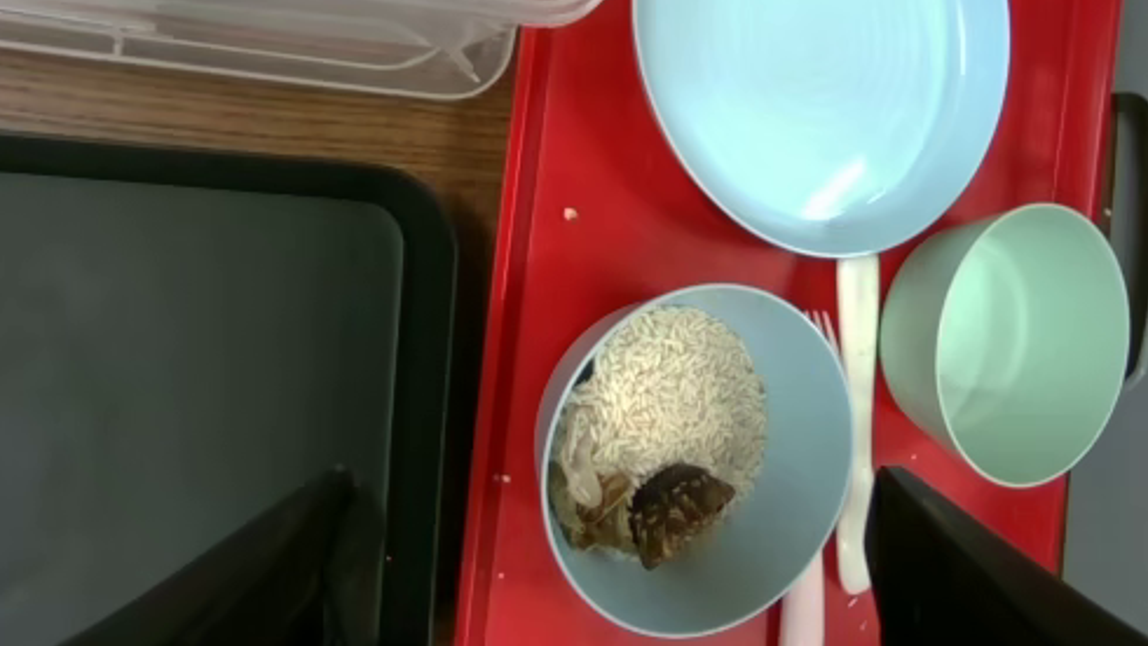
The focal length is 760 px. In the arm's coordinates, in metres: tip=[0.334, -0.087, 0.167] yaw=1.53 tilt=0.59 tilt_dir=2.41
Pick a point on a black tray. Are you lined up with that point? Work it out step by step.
Black tray: pixel (90, 260)
Spot straight below the gripper: (426, 334)
Offset right in the picture ≈ -0.094 m
Offset up in the picture ≈ 0.023 m
Picture right, in the arm's axes = (cos(yaw), sin(yaw)) = (cos(1.53), sin(1.53)) = (0.041, 0.999)
Picture up, in the arm's axes = (-sin(yaw), cos(yaw)) = (-0.999, 0.041)
Move = offset right × picture right + offset up × picture up = -0.094 × (0.041, 0.999) + 0.023 × (-0.999, 0.041) = (-0.027, -0.093) m
New position = tip + move = (0.334, -0.087) + (-0.027, -0.093) = (0.307, -0.180) m
Length of the move = √((-0.027)² + (-0.093)²) = 0.097 m
Lined up (within 0.02 m)? 0.097 ≥ 0.02, so no
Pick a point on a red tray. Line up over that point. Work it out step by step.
Red tray: pixel (615, 235)
Spot straight below the gripper: (426, 334)
Offset right in the picture ≈ 0.072 m
Offset up in the picture ≈ 0.031 m
Picture right, in the arm's axes = (cos(yaw), sin(yaw)) = (cos(1.53), sin(1.53)) = (0.041, 0.999)
Picture up, in the arm's axes = (-sin(yaw), cos(yaw)) = (-0.999, 0.041)
Move = offset right × picture right + offset up × picture up = 0.072 × (0.041, 0.999) + 0.031 × (-0.999, 0.041) = (-0.028, 0.073) m
New position = tip + move = (0.334, -0.087) + (-0.028, 0.073) = (0.306, -0.014) m
Length of the move = √((-0.028)² + 0.073²) = 0.078 m
Lined up before moving (within 0.02 m)? 0.078 ≥ 0.02, so no
